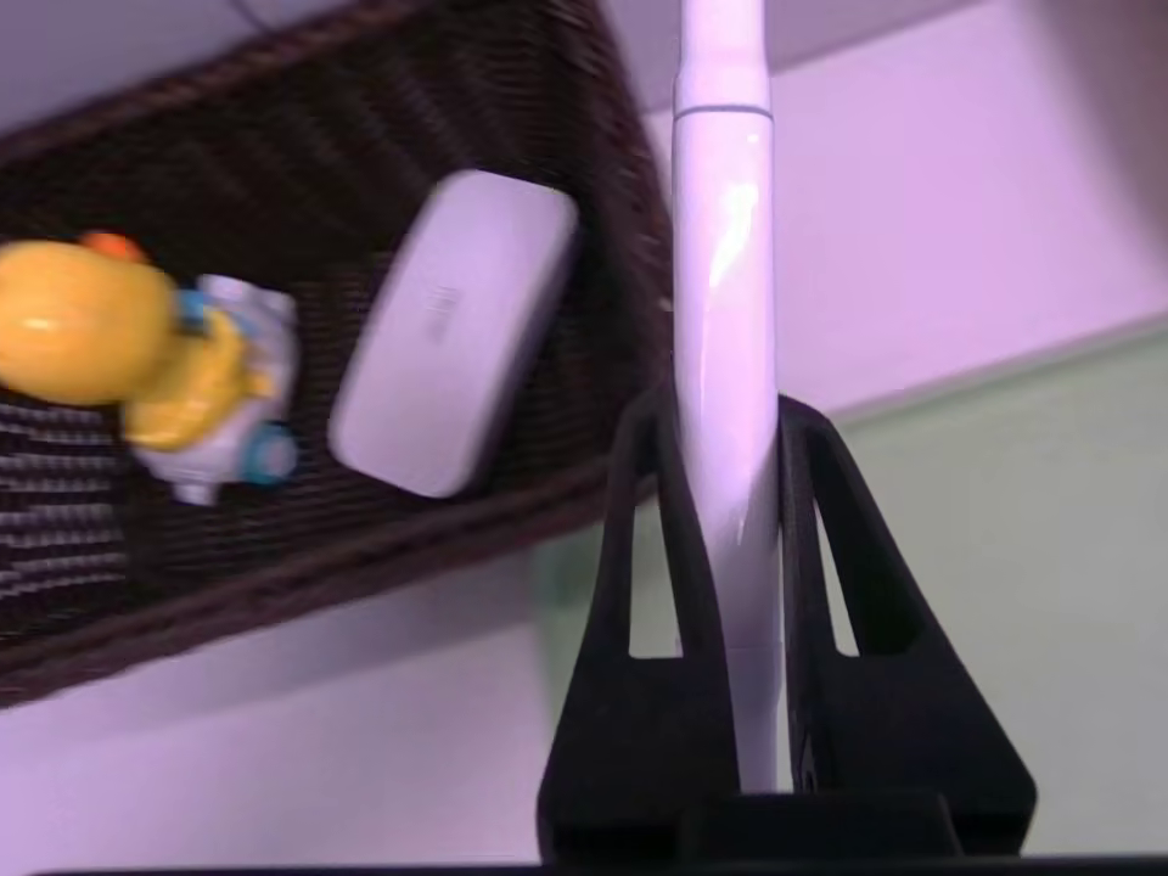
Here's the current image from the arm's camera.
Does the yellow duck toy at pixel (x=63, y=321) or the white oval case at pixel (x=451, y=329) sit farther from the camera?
the white oval case
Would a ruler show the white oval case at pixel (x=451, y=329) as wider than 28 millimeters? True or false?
true
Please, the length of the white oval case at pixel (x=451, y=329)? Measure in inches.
5.1 inches
